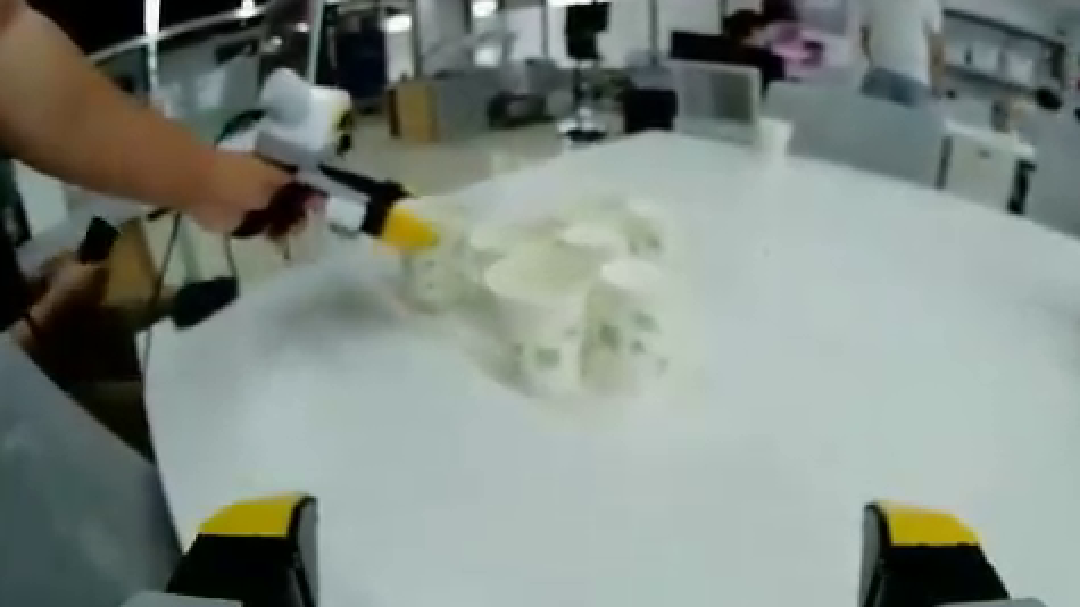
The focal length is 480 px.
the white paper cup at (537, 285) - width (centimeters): 5.8
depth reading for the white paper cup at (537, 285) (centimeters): 31.4
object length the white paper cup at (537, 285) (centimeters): 10.8
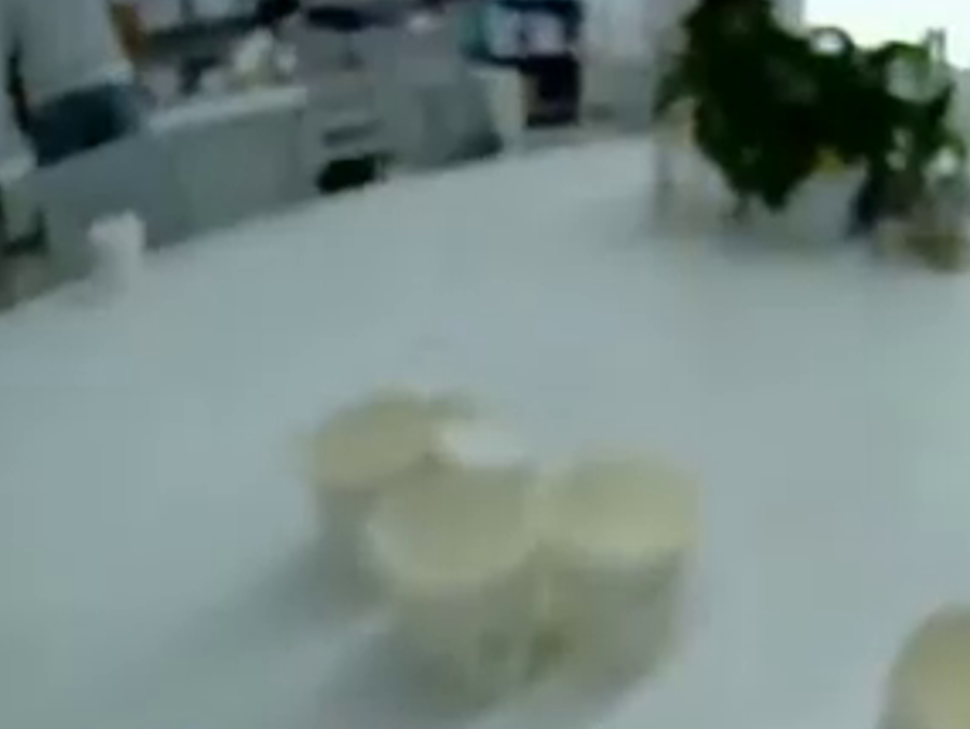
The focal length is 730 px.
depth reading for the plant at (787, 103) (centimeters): 70.7
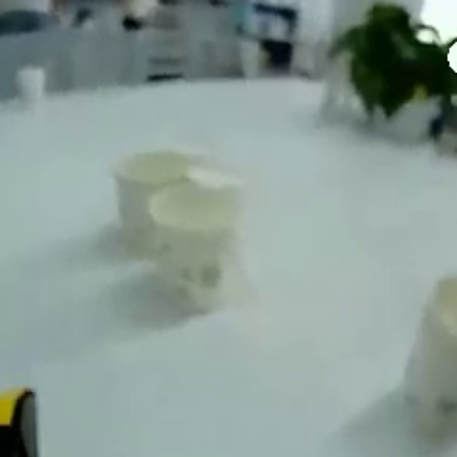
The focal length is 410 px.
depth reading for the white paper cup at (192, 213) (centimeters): 30.6
